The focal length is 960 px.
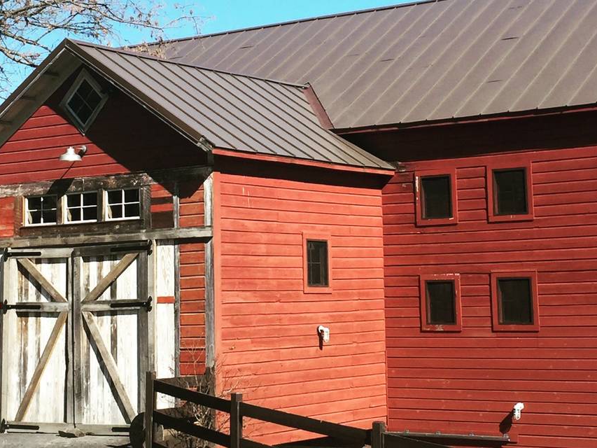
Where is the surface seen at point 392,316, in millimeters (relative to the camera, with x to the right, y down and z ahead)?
(1699, 1667, 17185)

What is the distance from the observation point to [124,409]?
14445mm

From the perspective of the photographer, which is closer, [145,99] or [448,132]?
[145,99]

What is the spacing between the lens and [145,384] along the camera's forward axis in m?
13.8

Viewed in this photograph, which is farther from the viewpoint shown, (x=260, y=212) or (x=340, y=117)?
(x=340, y=117)

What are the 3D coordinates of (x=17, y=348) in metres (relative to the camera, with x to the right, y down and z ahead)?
(-4.61, 2.05, 15.72)

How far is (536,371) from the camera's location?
15.9 meters

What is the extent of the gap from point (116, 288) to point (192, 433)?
346 cm

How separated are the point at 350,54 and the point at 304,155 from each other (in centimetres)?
594

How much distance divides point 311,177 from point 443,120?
263 centimetres

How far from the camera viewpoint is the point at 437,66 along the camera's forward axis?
736 inches

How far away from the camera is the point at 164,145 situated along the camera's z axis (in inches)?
573

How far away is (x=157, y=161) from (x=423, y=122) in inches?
194

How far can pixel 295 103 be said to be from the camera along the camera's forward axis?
18064 mm

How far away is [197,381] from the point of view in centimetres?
1378

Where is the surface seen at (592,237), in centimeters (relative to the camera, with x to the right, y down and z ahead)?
(483, 22, 1566)

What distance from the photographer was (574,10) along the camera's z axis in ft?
62.3

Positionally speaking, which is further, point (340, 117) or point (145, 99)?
point (340, 117)

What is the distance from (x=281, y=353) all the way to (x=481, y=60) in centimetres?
713

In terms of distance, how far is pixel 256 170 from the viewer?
14.9 metres

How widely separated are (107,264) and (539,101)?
7625 mm
